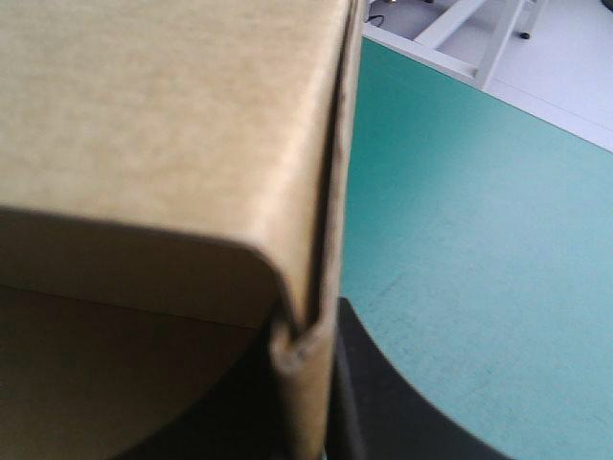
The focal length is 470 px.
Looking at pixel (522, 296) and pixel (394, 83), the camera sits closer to pixel (522, 296).
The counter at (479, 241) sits 378 mm from the camera.
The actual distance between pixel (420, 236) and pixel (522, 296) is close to 83 mm.
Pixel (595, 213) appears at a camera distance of 419 mm.
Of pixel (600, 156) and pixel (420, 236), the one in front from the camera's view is pixel (420, 236).
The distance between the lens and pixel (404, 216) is 387 mm.
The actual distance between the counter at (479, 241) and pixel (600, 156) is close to 208 mm.
